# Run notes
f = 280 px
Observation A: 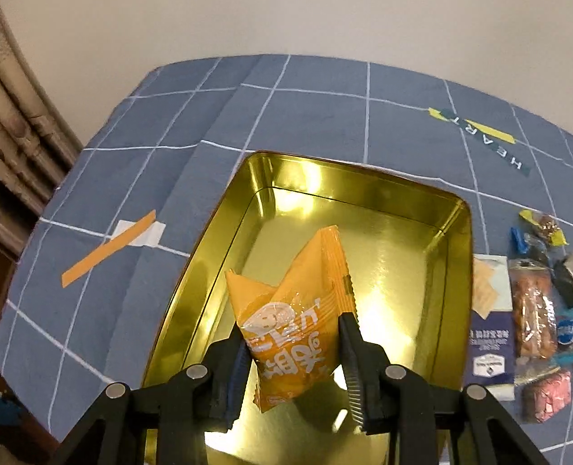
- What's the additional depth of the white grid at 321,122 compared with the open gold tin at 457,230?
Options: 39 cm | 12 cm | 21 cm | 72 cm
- 12 cm
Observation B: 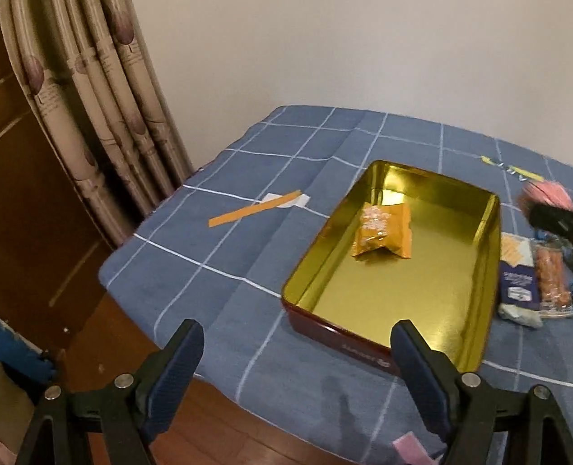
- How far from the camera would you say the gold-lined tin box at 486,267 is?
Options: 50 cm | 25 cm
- 25 cm
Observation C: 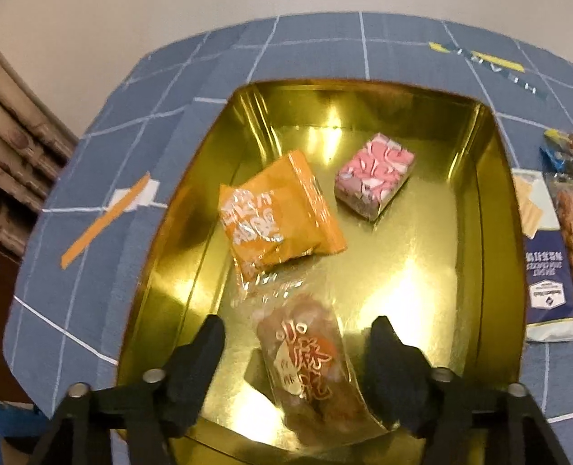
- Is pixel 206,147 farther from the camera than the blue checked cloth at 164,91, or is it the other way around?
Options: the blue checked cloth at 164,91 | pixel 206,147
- the blue checked cloth at 164,91
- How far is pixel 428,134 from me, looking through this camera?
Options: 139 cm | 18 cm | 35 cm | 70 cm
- 18 cm
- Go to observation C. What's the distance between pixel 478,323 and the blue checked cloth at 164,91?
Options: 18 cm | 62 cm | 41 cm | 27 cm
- 41 cm
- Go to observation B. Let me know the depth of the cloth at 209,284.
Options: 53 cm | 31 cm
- 31 cm
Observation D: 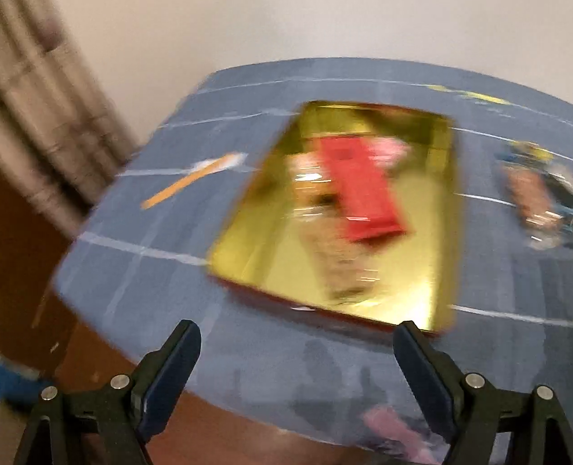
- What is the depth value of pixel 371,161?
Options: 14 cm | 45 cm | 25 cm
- 25 cm
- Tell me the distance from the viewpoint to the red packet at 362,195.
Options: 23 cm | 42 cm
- 23 cm
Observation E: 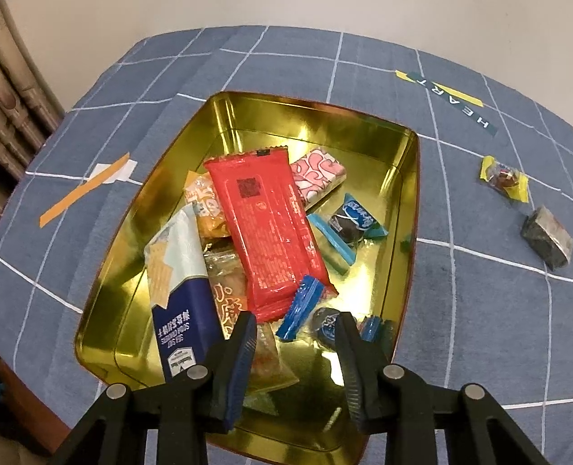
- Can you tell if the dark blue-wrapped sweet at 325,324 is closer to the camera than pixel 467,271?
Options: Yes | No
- Yes
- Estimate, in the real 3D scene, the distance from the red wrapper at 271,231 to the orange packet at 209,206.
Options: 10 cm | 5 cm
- 5 cm
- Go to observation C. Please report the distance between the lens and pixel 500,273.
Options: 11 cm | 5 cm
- 11 cm
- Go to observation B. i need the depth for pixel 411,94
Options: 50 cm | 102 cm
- 50 cm
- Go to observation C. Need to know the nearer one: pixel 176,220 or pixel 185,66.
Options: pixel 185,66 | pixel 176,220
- pixel 176,220
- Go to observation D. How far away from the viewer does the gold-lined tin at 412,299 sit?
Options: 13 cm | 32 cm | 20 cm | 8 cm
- 20 cm
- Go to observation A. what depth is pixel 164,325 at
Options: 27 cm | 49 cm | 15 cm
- 15 cm
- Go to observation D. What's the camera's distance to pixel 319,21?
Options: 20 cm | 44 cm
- 44 cm
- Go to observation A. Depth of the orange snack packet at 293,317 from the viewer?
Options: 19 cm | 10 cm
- 10 cm
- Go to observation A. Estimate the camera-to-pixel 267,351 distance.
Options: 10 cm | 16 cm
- 10 cm
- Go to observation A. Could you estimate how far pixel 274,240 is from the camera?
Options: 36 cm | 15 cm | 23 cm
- 23 cm
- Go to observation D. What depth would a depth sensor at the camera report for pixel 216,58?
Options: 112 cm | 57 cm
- 57 cm
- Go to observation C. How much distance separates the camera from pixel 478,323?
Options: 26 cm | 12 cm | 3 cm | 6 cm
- 12 cm
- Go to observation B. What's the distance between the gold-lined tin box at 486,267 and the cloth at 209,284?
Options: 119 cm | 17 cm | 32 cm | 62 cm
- 32 cm
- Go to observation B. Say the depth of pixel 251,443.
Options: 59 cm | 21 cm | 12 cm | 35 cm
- 59 cm
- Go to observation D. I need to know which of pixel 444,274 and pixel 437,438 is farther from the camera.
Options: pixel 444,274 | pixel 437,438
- pixel 444,274
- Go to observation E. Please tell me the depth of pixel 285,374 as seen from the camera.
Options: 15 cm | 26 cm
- 15 cm
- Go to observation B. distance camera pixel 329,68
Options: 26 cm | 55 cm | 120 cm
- 55 cm
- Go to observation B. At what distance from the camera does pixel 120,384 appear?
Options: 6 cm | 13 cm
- 6 cm
